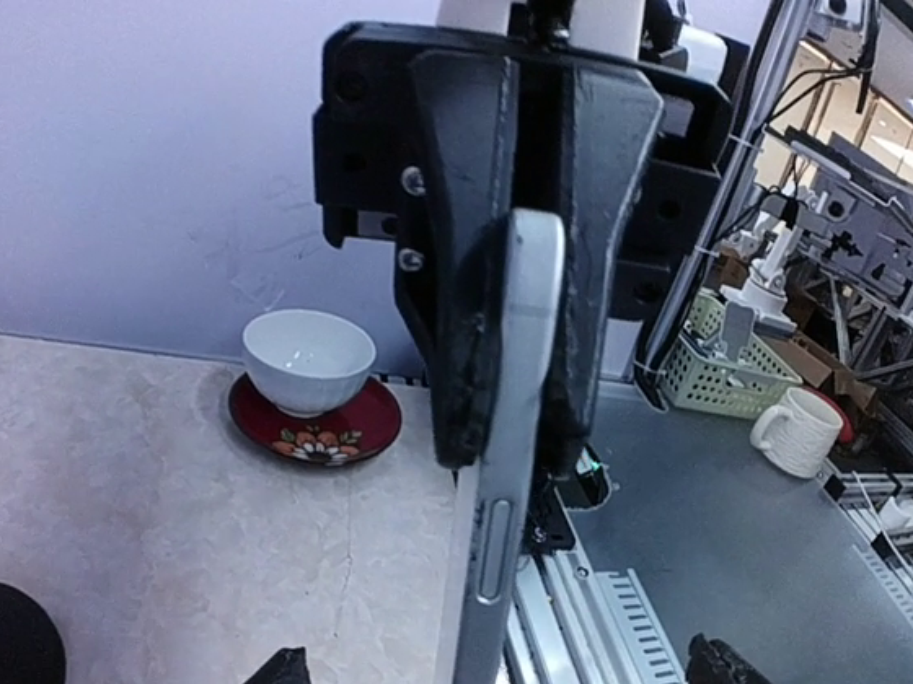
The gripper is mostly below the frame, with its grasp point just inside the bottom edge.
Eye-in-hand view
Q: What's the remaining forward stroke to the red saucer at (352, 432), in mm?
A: 377 millimeters forward.
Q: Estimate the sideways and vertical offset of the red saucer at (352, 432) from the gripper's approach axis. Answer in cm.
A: You'd move 12.6 centimeters to the left and 16.8 centimeters down.
